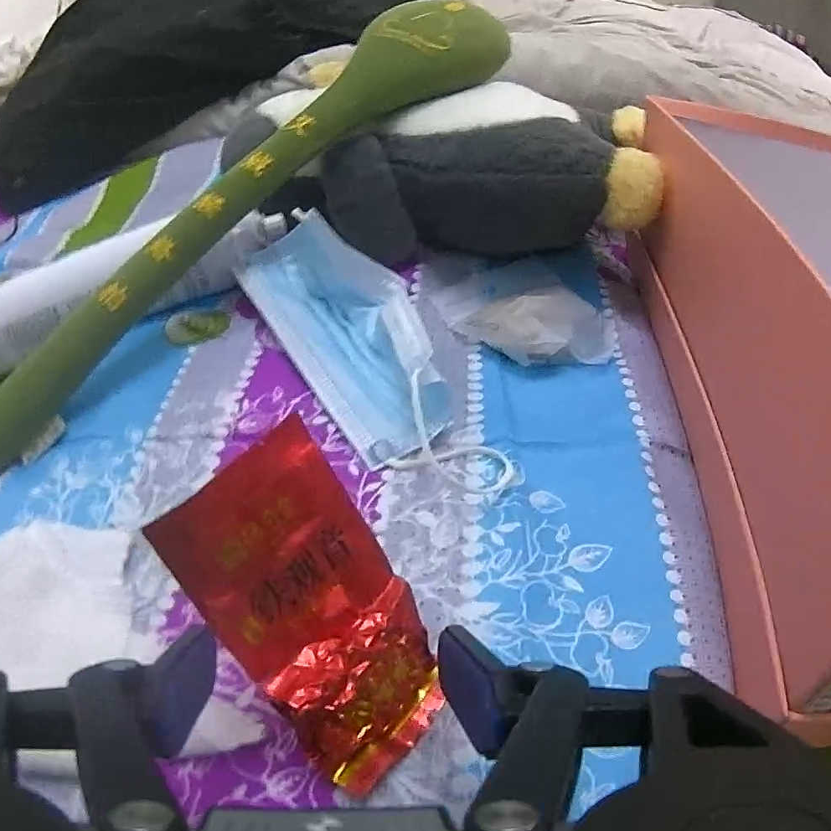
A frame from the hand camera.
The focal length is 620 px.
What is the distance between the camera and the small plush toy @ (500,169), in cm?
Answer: I'd say 29.0 centimeters.
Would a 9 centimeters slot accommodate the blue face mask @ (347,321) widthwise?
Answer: Yep.
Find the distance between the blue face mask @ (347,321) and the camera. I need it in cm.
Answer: Roughly 33.5 centimeters.
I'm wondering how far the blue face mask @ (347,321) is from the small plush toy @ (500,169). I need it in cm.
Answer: ~12.0 centimeters
